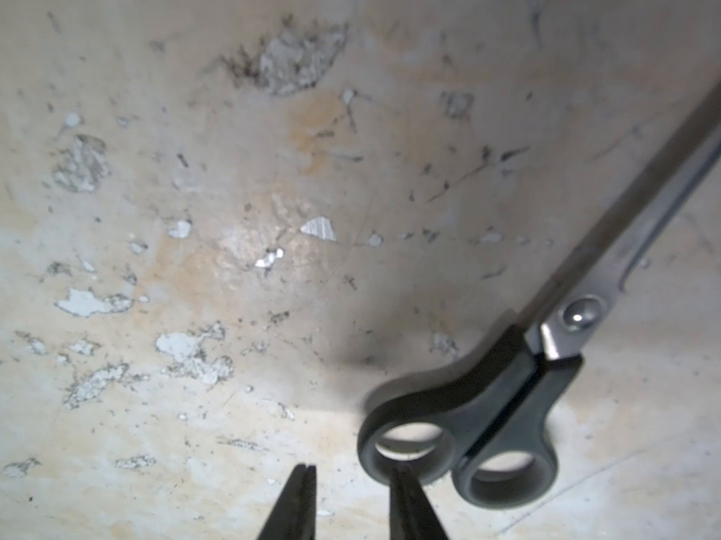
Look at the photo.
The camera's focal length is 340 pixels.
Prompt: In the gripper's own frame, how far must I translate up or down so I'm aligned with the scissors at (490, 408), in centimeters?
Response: 2.2 centimeters up

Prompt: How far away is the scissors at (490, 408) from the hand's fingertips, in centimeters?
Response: Approx. 4.6 centimeters

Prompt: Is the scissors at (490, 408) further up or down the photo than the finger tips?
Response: Up

